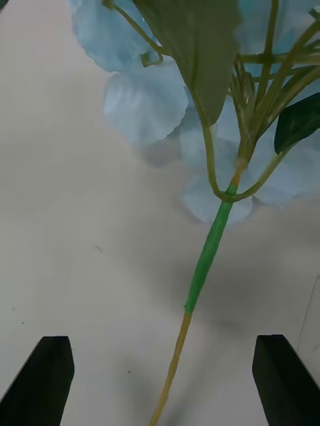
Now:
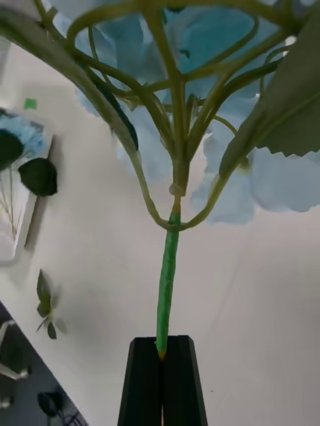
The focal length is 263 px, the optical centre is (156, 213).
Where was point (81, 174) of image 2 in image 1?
out of view
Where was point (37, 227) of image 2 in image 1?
out of view
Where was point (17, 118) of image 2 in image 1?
out of view
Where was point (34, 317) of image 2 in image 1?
out of view
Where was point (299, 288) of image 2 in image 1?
out of view
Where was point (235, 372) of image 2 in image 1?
out of view
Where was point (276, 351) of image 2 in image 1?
out of view
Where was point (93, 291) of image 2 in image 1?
out of view
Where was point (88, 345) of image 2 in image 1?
out of view
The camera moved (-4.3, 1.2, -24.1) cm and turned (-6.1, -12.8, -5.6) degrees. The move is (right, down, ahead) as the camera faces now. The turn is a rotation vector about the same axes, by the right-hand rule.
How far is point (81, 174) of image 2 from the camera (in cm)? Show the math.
In image 1: out of view, so can't triangulate
Estimated depth: about 54.9 cm
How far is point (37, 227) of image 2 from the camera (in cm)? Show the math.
In image 1: out of view, so can't triangulate
Estimated depth: about 63.8 cm
